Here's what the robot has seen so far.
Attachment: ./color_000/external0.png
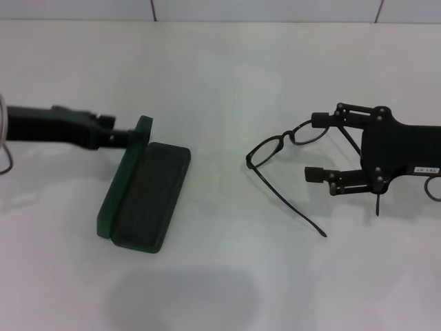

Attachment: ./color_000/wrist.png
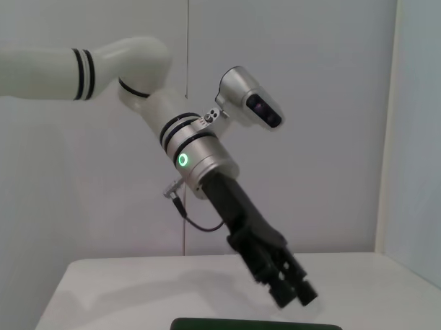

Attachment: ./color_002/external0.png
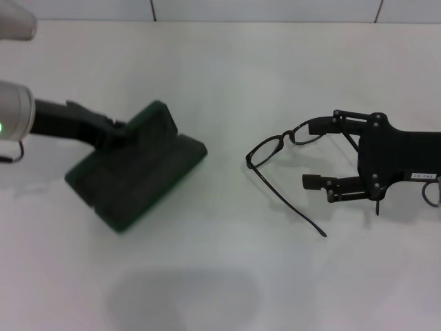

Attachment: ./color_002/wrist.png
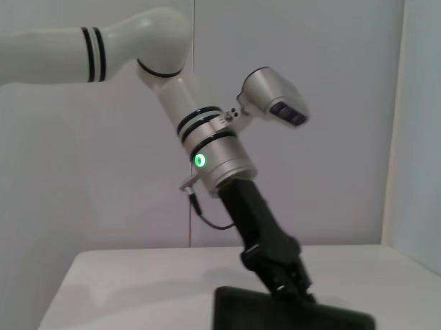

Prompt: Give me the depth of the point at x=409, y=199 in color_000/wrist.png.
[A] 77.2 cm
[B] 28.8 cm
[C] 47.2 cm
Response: A

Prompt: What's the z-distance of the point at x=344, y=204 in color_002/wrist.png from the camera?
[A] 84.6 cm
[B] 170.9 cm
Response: A

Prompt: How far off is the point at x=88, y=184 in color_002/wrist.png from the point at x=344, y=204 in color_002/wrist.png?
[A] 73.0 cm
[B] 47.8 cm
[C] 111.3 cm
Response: B

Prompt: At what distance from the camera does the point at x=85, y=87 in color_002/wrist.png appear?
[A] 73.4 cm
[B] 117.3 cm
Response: A

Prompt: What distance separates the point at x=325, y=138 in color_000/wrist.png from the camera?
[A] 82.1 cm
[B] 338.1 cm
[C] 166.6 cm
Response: A

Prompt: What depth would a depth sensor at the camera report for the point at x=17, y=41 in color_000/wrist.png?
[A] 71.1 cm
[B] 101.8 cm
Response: A

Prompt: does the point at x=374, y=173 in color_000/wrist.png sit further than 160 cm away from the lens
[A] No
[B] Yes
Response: A

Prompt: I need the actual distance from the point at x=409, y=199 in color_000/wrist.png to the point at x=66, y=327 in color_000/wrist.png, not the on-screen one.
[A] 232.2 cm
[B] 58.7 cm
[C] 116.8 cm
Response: B

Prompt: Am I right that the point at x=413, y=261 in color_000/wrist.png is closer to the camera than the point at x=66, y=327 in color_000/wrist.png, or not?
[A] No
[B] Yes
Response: A

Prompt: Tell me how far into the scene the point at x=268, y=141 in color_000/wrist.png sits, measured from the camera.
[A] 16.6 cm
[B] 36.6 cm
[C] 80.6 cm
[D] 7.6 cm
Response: C

